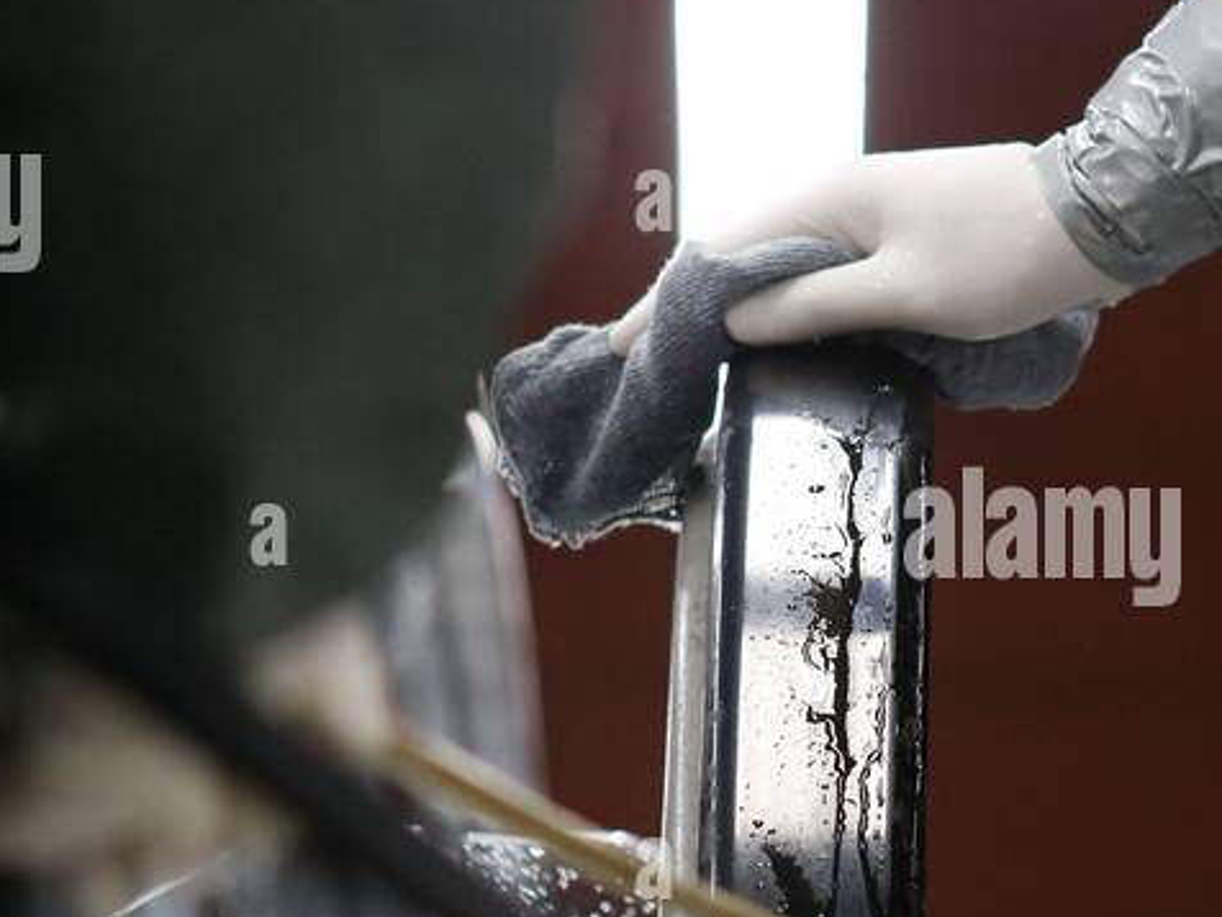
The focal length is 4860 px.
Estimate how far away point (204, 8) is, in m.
0.890
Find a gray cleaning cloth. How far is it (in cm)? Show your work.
Position in the image: (666, 386)
Opposite edges: (494, 427), (1087, 314)
Size in pixels = √((1087 − 494)² + (427 − 314)²) = 604 px
True size ≈ 19.3 cm
Depth = focal length × true size ÷ size in pixels = 4860 × 19.3 ÷ 604 = 155.3 cm
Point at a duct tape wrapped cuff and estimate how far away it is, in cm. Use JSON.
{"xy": [1205, 129], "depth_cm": 152.2}
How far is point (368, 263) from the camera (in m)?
0.908
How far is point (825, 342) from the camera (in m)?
1.505
